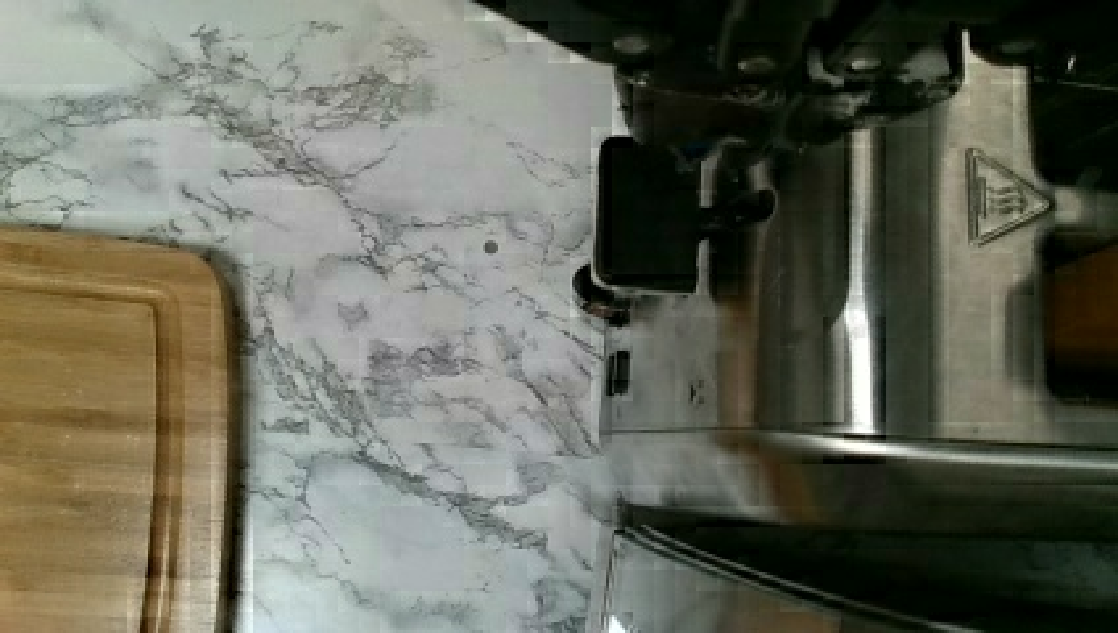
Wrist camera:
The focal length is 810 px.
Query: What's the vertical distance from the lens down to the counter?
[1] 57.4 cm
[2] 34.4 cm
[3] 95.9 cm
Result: 2
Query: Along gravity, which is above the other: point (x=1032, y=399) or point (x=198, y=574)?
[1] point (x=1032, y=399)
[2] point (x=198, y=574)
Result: 1
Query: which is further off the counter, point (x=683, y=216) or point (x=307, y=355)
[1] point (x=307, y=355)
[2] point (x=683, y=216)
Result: 2
